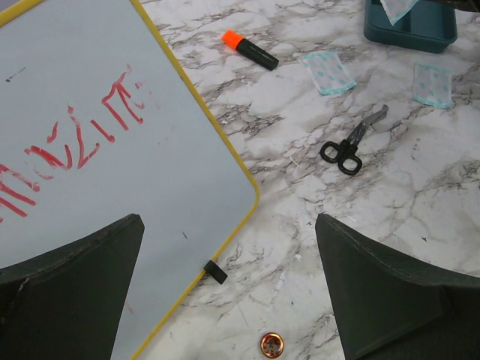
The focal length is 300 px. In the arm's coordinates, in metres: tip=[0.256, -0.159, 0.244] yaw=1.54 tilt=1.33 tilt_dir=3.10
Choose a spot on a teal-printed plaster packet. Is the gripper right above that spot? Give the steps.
Teal-printed plaster packet: pixel (332, 79)
Going straight down, the gripper lands at: (230, 281)
Offset right in the picture ≈ 0.164 m
Offset up in the picture ≈ 0.321 m
Picture right, in the arm's axes = (cos(yaw), sin(yaw)) = (cos(1.54), sin(1.54)) = (0.031, 1.000)
Picture up, in the arm's axes = (-sin(yaw), cos(yaw)) = (-1.000, 0.031)
Move = offset right * picture right + offset up * picture up = 0.164 * (0.031, 1.000) + 0.321 * (-1.000, 0.031) = (-0.316, 0.174) m
Target = tip + move = (0.256, -0.159) + (-0.316, 0.174) = (-0.060, 0.015) m
Length of the move = sqrt((-0.316)^2 + 0.174^2) = 0.361 m
Lined up (within 0.02 m)? 0.361 >= 0.02, so no
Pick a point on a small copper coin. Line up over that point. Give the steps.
Small copper coin: pixel (272, 341)
Going straight down, the gripper lands at: (230, 281)
Offset right in the picture ≈ 0.048 m
Offset up in the picture ≈ -0.065 m
Picture right, in the arm's axes = (cos(yaw), sin(yaw)) = (cos(1.54), sin(1.54)) = (0.031, 1.000)
Picture up, in the arm's axes = (-sin(yaw), cos(yaw)) = (-1.000, 0.031)
Move = offset right * picture right + offset up * picture up = 0.048 * (0.031, 1.000) + (-0.065) * (-1.000, 0.031) = (0.066, 0.046) m
Target = tip + move = (0.256, -0.159) + (0.066, 0.046) = (0.322, -0.113) m
Length of the move = sqrt(0.066^2 + 0.046^2) = 0.080 m
Lined up before the move (within 0.02 m)? 0.080 >= 0.02, so no
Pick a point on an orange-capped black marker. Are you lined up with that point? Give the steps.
Orange-capped black marker: pixel (232, 39)
Going straight down, the gripper lands at: (230, 281)
Offset right in the picture ≈ -0.003 m
Offset up in the picture ≈ 0.390 m
Picture right, in the arm's axes = (cos(yaw), sin(yaw)) = (cos(1.54), sin(1.54)) = (0.031, 1.000)
Picture up, in the arm's axes = (-sin(yaw), cos(yaw)) = (-1.000, 0.031)
Move = offset right * picture right + offset up * picture up = -0.003 * (0.031, 1.000) + 0.390 * (-1.000, 0.031) = (-0.390, 0.009) m
Target = tip + move = (0.256, -0.159) + (-0.390, 0.009) = (-0.134, -0.150) m
Length of the move = sqrt((-0.390)^2 + 0.009^2) = 0.390 m
Lined up (within 0.02 m)? 0.390 >= 0.02, so no
